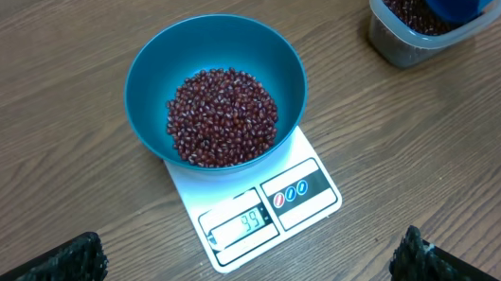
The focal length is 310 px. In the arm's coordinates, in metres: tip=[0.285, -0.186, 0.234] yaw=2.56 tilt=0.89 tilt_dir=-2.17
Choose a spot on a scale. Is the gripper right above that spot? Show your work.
Scale: at (277, 202)
Spot straight below the gripper: (248, 274)
Offset right in the image ≈ 0.029 m
Offset up in the image ≈ 0.069 m
Image right, in the arm's axes = (cos(yaw), sin(yaw)) = (cos(2.56), sin(2.56)) = (-0.836, 0.549)
Image up, in the arm's axes = (-sin(yaw), cos(yaw)) = (-0.549, -0.836)
Move = offset right × image right + offset up × image up = 0.029 × (-0.836, 0.549) + 0.069 × (-0.549, -0.836) = (-0.062, -0.042) m
New position = tip + move = (0.285, -0.186) + (-0.062, -0.042) = (0.223, -0.228) m
Distance to move = √((-0.062)² + (-0.042)²) = 0.075 m
Lined up (within 0.02 m)? 0.075 ≥ 0.02, so no
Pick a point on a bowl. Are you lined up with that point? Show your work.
Bowl: at (144, 75)
Spot straight below the gripper: (248, 274)
Offset right in the image ≈ -0.107 m
Offset up in the image ≈ 0.180 m
Image right, in the arm's axes = (cos(yaw), sin(yaw)) = (cos(2.56), sin(2.56)) = (-0.836, 0.549)
Image up, in the arm's axes = (-sin(yaw), cos(yaw)) = (-0.549, -0.836)
Move = offset right × image right + offset up × image up = -0.107 × (-0.836, 0.549) + 0.180 × (-0.549, -0.836) = (-0.009, -0.209) m
New position = tip + move = (0.285, -0.186) + (-0.009, -0.209) = (0.276, -0.395) m
Distance to move = √((-0.009)² + (-0.209)²) = 0.209 m
Lined up (within 0.02 m)? 0.209 ≥ 0.02, so no
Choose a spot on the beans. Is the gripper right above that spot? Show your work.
Beans: at (223, 117)
Spot straight below the gripper: (248, 274)
Offset right in the image ≈ -0.030 m
Offset up in the image ≈ 0.151 m
Image right, in the arm's axes = (cos(yaw), sin(yaw)) = (cos(2.56), sin(2.56)) = (-0.836, 0.549)
Image up, in the arm's axes = (-sin(yaw), cos(yaw)) = (-0.549, -0.836)
Move = offset right × image right + offset up × image up = -0.030 × (-0.836, 0.549) + 0.151 × (-0.549, -0.836) = (-0.058, -0.143) m
New position = tip + move = (0.285, -0.186) + (-0.058, -0.143) = (0.227, -0.329) m
Distance to move = √((-0.058)² + (-0.143)²) = 0.154 m
Lined up (within 0.02 m)? 0.154 ≥ 0.02, so no
